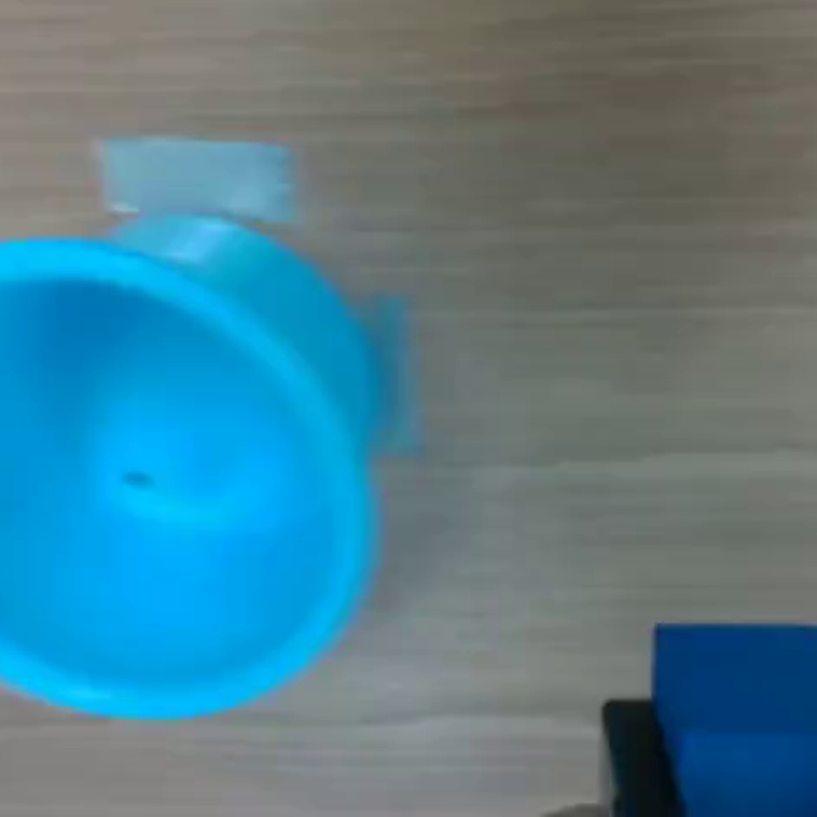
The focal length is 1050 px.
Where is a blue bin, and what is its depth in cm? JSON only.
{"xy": [173, 405], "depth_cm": 27.0}
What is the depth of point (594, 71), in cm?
24.2
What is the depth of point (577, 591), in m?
0.29
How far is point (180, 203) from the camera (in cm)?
25.6
